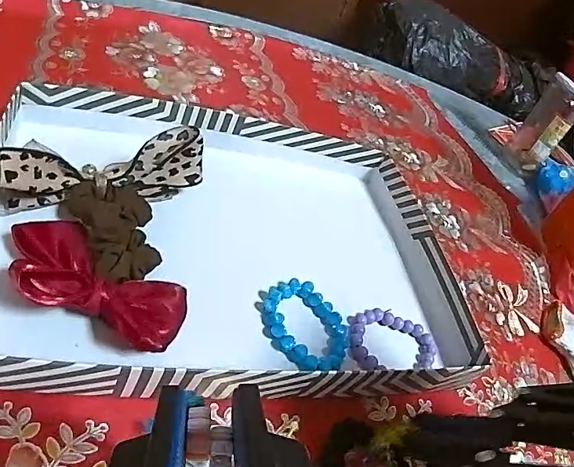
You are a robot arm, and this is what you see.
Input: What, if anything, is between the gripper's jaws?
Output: Something with blue and pale pinkish bands can be seen between the jaws.
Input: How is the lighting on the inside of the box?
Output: Bright, with soft shadows
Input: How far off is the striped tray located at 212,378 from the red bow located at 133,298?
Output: Approximately 0.066 m.
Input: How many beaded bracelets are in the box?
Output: Two bracelets
